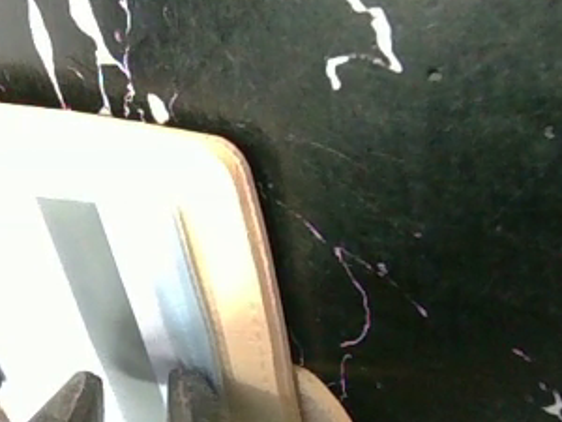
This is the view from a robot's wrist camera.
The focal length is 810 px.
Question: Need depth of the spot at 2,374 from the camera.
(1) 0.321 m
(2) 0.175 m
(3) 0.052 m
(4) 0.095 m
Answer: 2

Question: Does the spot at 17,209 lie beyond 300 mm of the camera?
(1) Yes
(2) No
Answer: 2

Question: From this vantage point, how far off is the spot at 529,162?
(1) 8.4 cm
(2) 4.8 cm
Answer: 1

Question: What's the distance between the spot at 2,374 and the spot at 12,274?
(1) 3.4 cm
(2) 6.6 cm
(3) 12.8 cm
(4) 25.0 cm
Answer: 1

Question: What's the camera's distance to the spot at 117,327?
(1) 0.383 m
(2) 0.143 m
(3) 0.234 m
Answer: 2

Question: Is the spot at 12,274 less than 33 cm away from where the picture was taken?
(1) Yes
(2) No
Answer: 1

